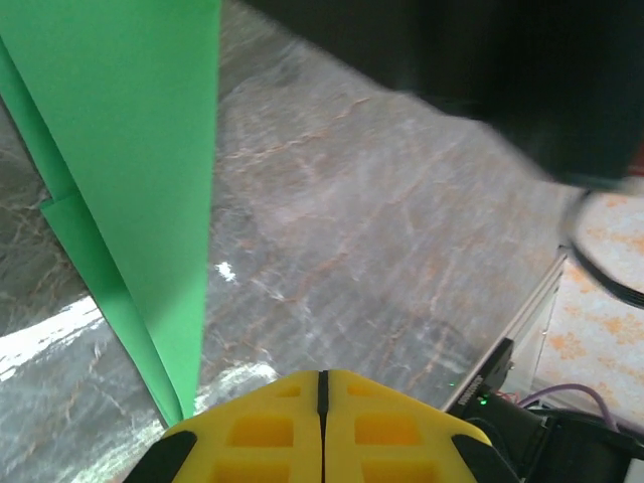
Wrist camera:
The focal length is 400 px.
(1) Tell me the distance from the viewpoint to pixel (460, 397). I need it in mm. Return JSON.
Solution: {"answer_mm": 388}
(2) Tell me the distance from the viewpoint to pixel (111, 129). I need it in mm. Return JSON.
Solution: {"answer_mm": 90}
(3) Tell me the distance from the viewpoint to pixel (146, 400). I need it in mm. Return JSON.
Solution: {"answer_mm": 120}
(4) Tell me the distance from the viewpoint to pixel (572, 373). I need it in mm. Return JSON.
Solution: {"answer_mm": 661}
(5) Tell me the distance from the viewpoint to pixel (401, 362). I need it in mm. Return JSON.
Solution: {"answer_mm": 257}
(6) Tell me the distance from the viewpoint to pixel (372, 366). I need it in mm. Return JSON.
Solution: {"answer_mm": 227}
